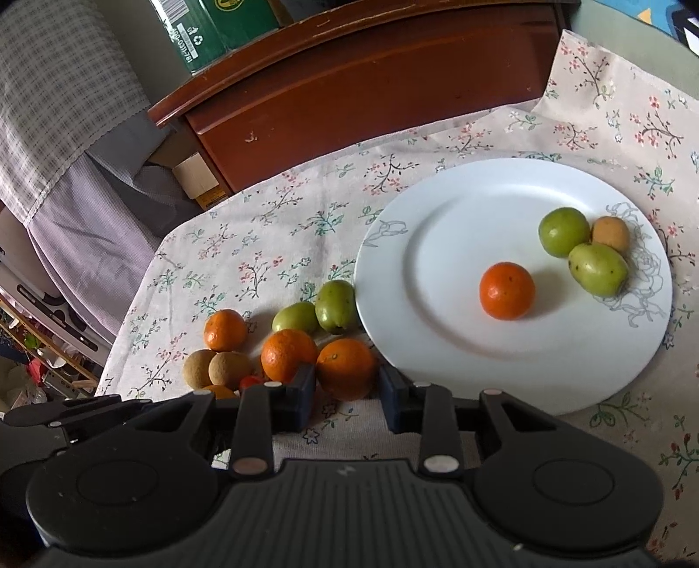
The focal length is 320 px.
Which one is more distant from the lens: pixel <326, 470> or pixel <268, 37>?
Pixel <268, 37>.
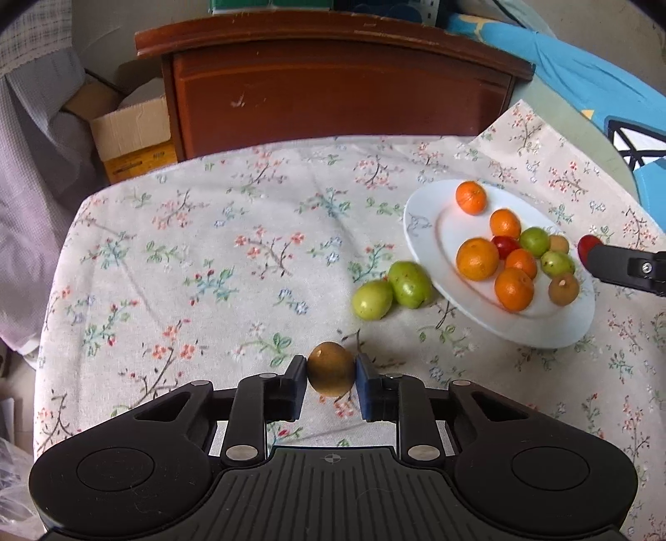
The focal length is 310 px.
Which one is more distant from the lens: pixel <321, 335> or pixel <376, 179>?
Pixel <376, 179>.
